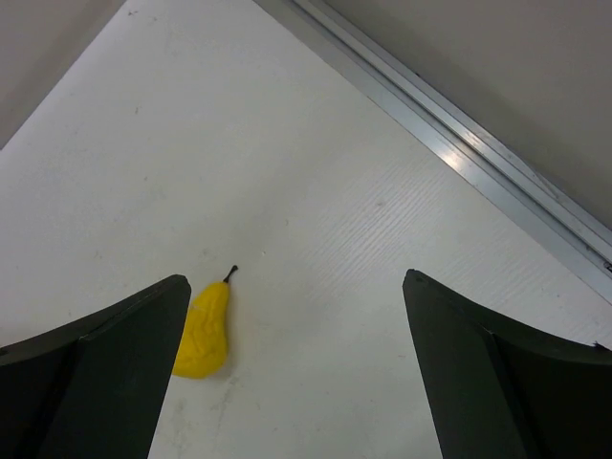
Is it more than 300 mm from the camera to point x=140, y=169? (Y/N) Y
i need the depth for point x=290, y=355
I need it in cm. 34.8 cm
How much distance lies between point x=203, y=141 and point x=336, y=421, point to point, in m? 0.313 m
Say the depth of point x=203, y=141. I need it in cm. 41.4 cm
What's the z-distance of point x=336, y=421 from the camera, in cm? 32.7 cm
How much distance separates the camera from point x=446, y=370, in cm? 10.2 cm
